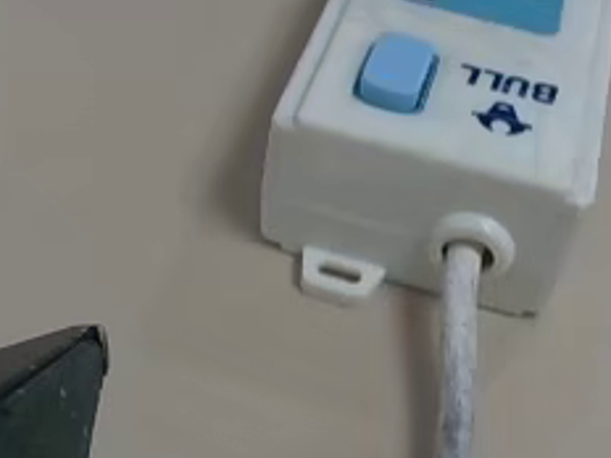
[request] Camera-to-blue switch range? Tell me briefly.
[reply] It's about 0.177 m away.
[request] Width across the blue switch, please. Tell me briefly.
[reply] Just about 0.012 m.
